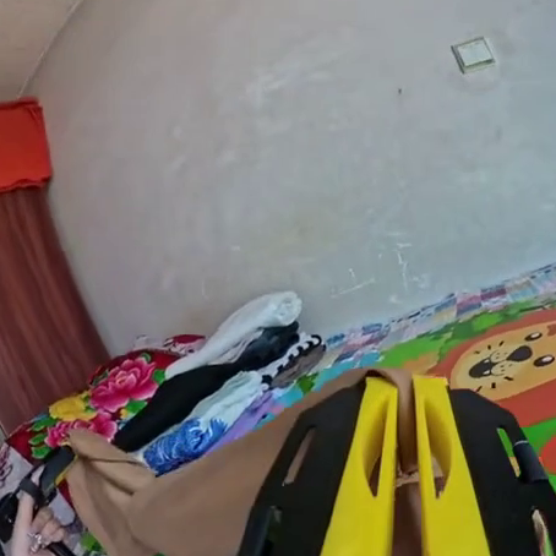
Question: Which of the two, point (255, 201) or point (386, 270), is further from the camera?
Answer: point (255, 201)

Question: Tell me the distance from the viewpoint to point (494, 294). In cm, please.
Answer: 89.0

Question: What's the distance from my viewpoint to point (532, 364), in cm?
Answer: 39.5

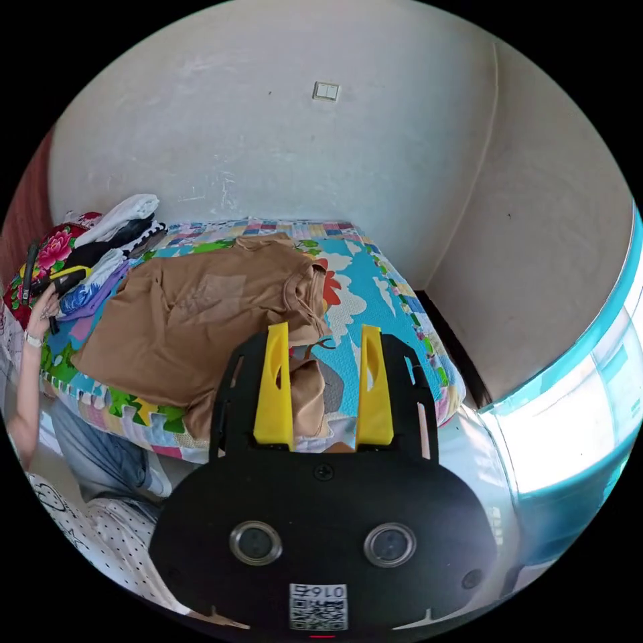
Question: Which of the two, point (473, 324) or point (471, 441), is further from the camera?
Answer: point (473, 324)

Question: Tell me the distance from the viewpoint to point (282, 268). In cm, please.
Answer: 57.7

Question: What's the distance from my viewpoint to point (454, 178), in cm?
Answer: 87.9

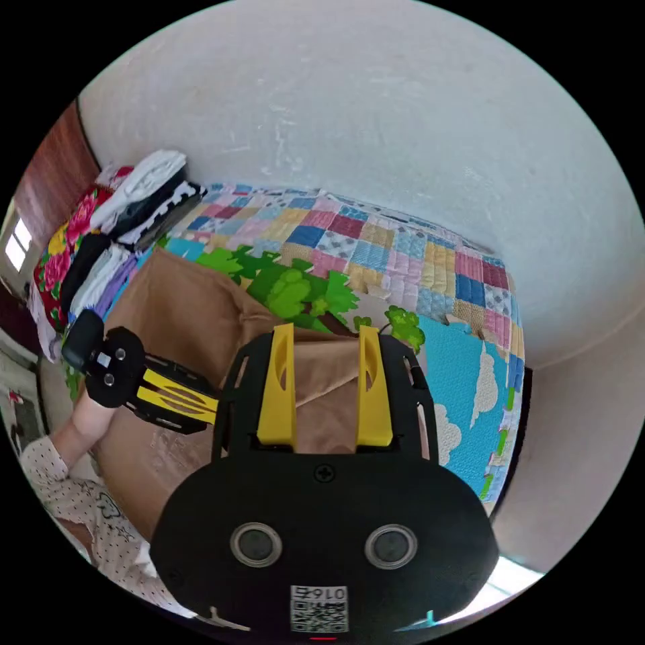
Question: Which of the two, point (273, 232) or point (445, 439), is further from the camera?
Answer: point (273, 232)

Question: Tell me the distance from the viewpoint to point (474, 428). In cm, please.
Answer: 22.9

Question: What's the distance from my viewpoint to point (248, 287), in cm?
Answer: 36.3

